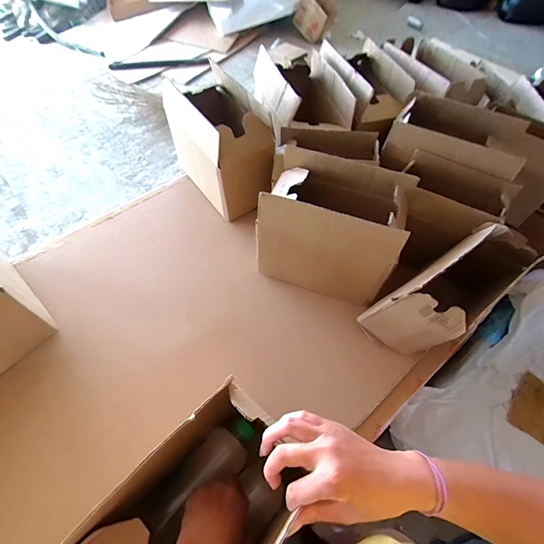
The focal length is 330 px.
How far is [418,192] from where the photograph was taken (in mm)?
530

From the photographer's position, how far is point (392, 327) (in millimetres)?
520

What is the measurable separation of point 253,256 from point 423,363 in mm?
372

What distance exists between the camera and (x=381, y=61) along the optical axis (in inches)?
28.52

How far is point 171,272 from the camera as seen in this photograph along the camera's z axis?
68.8 centimetres

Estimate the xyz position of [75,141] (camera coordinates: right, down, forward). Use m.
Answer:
(-1.221, -0.813, 2.023)

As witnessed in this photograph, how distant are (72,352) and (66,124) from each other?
2100 mm

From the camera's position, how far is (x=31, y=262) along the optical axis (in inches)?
25.59

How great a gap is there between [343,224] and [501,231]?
0.802 feet

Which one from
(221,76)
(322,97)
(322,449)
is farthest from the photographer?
(322,97)

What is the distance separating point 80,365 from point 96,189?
1.51m

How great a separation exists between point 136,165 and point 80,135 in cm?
47.9

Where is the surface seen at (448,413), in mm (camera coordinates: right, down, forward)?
(445, 357, 820)

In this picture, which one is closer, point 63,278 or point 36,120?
point 63,278

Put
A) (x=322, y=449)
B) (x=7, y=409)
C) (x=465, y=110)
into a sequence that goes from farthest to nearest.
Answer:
(x=465, y=110) → (x=7, y=409) → (x=322, y=449)

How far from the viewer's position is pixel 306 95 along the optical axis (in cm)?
82.1

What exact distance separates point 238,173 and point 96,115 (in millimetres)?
2068

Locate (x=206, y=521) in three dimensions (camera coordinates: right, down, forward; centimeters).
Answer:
(-6.6, 25.2, 32.8)

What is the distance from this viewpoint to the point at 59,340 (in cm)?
59.5

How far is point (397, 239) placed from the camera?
458 millimetres

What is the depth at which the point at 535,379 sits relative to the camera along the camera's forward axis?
84.6cm

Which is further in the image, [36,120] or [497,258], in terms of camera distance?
[36,120]

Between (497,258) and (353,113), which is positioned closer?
(497,258)
